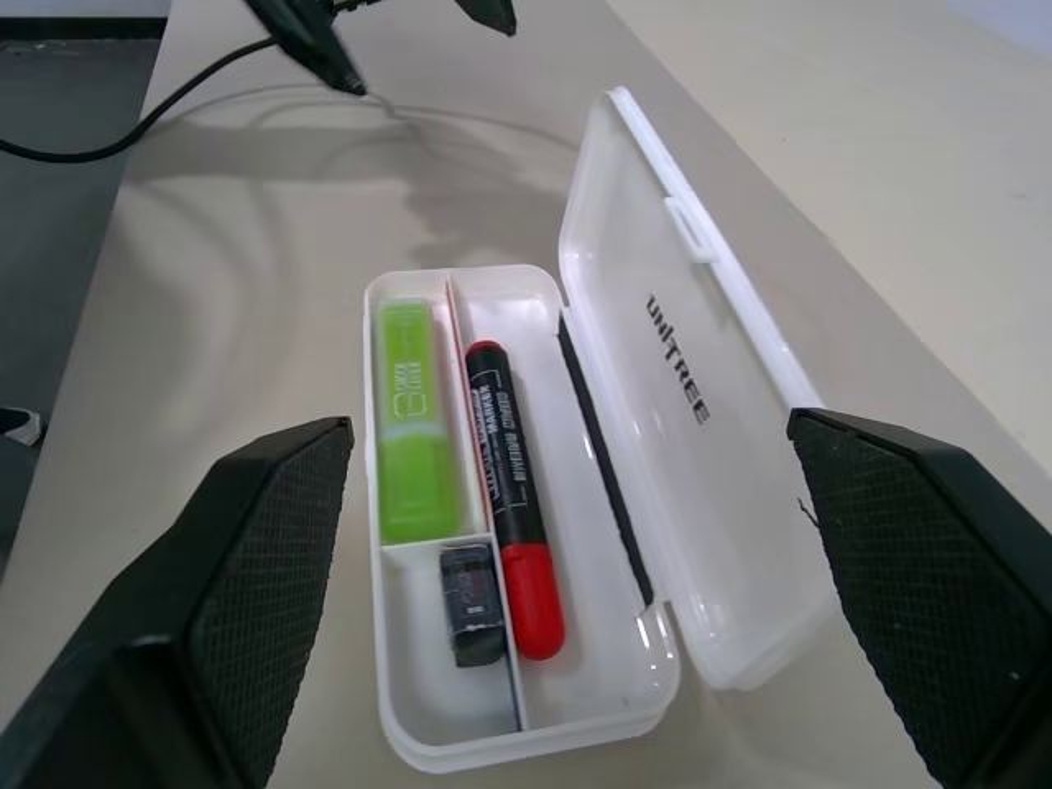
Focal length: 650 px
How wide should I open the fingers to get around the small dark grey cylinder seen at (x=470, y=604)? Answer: 0.016 m
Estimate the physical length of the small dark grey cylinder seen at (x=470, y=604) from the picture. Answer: 0.035 m
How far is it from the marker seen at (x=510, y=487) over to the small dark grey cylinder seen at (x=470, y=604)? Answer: 0.042 m
